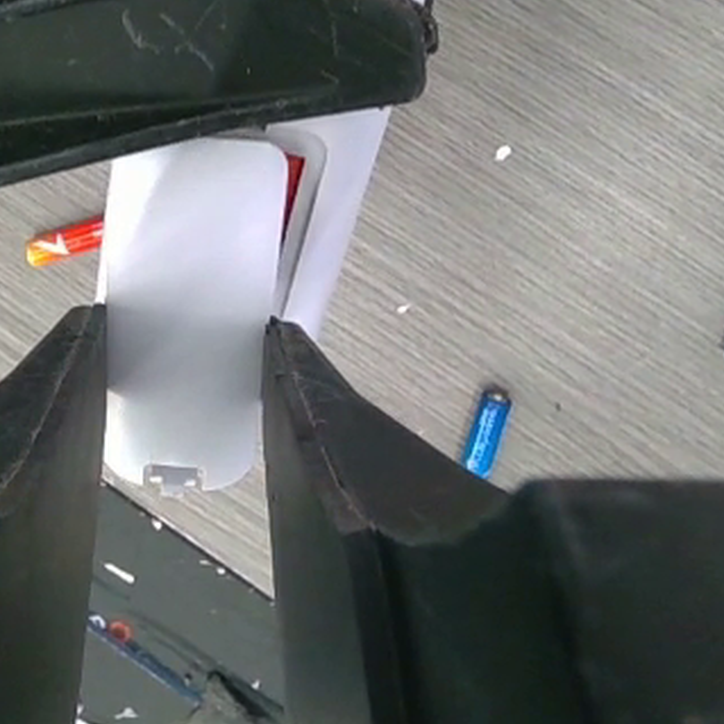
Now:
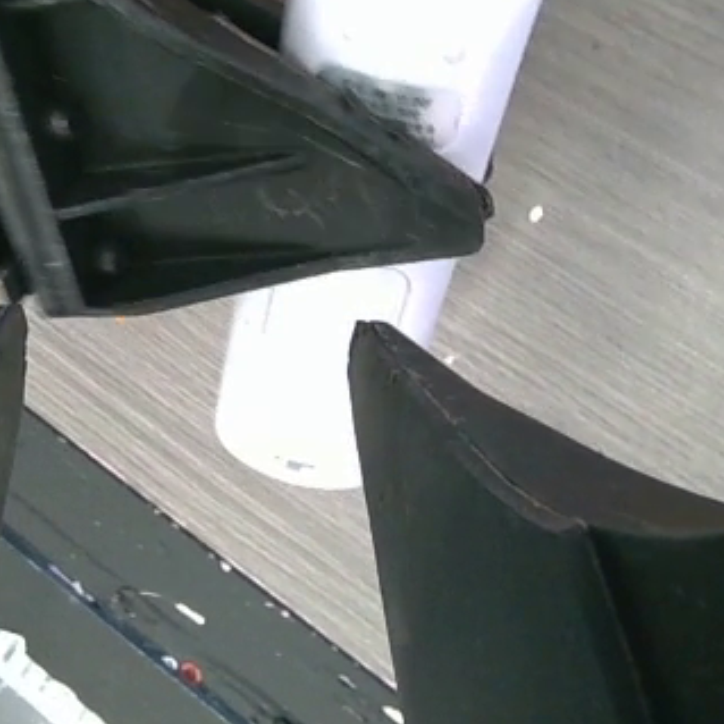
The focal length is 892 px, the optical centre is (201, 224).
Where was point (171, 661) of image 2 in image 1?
[99, 620]
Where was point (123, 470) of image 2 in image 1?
hidden
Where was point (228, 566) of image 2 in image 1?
[159, 523]
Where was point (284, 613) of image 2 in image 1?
[220, 571]
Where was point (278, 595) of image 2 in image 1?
[213, 553]
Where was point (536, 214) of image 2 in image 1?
[503, 153]
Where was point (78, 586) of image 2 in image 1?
out of view
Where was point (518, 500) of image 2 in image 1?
on the gripper
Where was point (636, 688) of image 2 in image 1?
on the gripper
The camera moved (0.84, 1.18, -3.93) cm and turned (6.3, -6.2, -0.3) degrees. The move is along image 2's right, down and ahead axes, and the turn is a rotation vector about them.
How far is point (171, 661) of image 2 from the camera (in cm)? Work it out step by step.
Match in image 1: (99, 620)
Lens distortion: small
Corrected for the turn = (99, 620) rotated by (-6.3, 6.2, 0.3) degrees = (191, 740)
Disparity in y = 740 − 661 = 79 px
Pixels from centre = 740 − 224 = 516 px
Depth = (focal length × move down − pixels from centre × move ahead) ÷ disparity = (892 × 1.18 − 516 × (-3.93)) ÷ 79 = (1052.56 − (-2027.88)) ÷ 79 = 3080.44 ÷ 79 = 39.0 cm
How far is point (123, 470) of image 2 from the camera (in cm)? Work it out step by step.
Match in image 1: hidden, so can't triangulate
Estimated depth ≈ 38.3 cm
